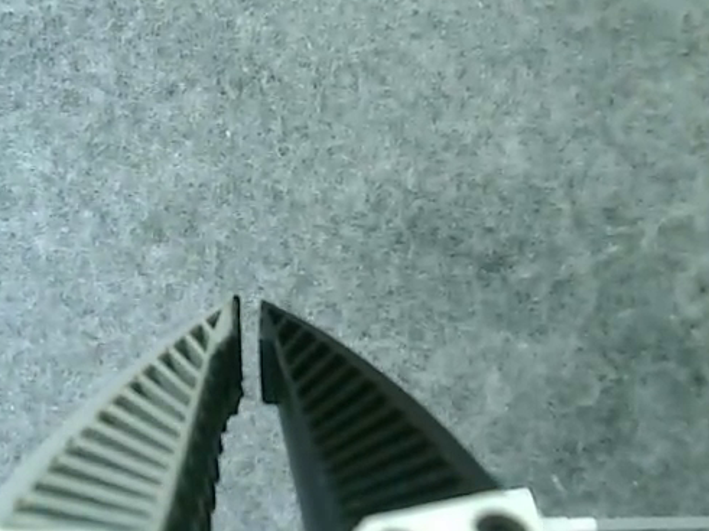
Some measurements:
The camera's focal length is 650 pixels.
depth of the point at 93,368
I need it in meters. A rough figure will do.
0.21 m

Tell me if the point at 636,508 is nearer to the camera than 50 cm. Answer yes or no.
Yes

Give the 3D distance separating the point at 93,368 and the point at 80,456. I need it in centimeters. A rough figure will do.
14 cm

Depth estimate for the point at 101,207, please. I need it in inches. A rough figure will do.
8 in

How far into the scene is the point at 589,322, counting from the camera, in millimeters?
212 mm

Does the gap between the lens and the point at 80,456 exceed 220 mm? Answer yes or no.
No

